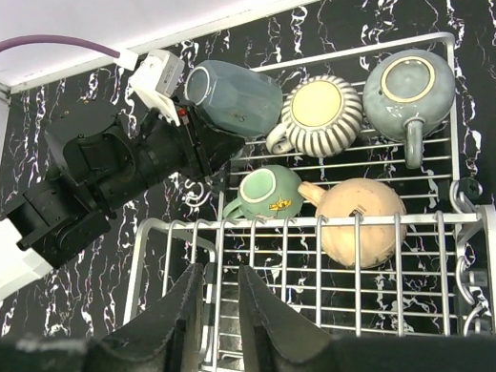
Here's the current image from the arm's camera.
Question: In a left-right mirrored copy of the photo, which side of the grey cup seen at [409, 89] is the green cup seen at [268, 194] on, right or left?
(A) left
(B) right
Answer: B

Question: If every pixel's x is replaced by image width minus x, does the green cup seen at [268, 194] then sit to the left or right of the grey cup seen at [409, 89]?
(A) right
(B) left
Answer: A

